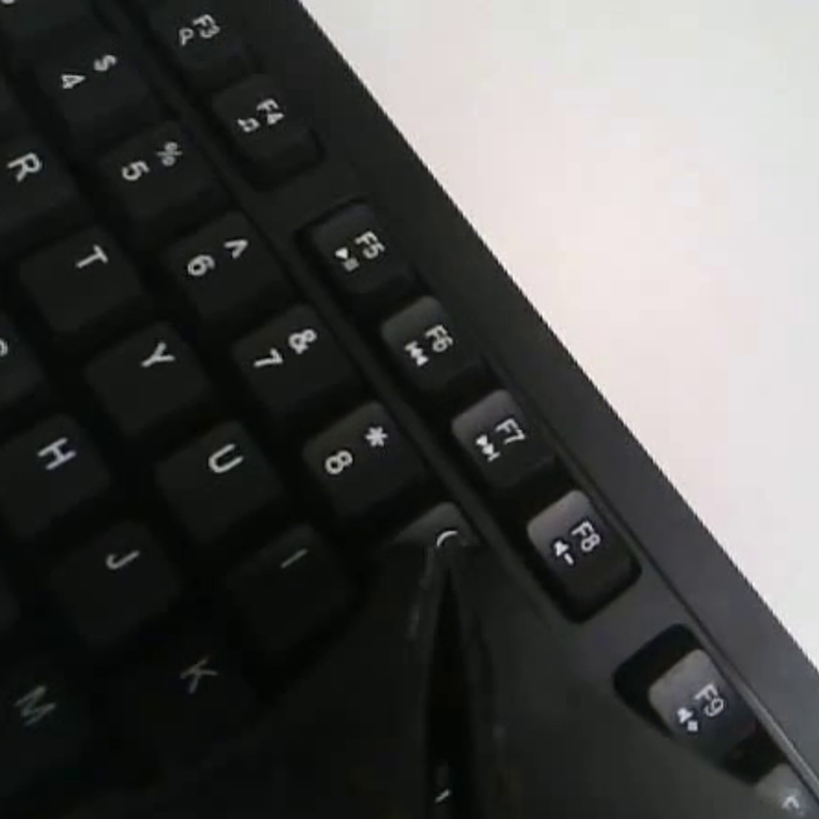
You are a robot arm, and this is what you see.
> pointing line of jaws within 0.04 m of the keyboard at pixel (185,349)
Nope.
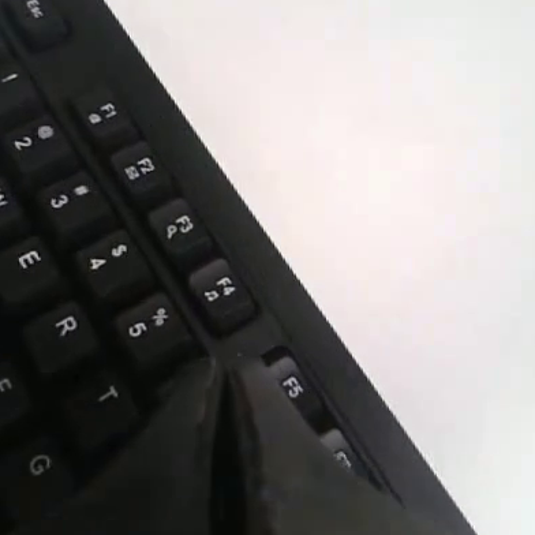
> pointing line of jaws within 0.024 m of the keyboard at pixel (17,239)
Nope.
